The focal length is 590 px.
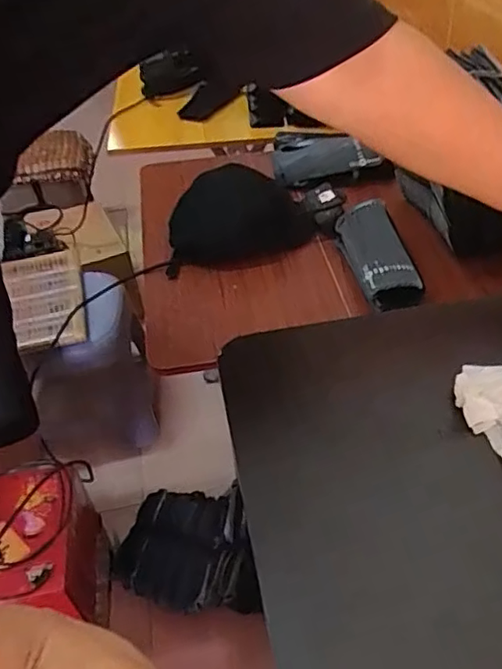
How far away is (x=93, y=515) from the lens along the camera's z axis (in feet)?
3.466

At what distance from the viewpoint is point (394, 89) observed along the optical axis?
1.575 ft

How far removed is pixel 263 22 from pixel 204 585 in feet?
3.015

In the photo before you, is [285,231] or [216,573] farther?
[216,573]

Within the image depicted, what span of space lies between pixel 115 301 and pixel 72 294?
0.171m

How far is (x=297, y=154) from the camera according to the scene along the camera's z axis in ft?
3.756

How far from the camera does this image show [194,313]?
0.937 metres

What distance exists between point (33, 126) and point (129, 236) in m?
1.613

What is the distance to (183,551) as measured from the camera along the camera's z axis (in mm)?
1141

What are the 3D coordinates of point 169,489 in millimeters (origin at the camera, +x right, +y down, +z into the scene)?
(-177, 340, 1298)

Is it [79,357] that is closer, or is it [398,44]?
[398,44]

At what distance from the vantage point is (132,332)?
1.631m

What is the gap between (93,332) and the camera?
123.9 cm

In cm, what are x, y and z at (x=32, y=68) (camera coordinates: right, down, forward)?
(-17.0, -20.7, 48.1)

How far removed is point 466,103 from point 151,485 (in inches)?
42.15

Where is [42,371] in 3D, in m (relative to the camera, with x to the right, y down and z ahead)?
(-0.438, 0.081, 1.277)

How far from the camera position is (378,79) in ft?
1.565

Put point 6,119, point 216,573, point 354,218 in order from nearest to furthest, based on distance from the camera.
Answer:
point 6,119
point 354,218
point 216,573

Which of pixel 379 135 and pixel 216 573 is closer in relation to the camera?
pixel 379 135

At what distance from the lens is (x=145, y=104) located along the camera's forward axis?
5.438 feet

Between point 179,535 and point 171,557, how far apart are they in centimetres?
4.3

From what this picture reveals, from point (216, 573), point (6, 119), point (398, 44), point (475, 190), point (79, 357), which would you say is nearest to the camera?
point (398, 44)

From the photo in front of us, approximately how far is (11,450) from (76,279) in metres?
0.415
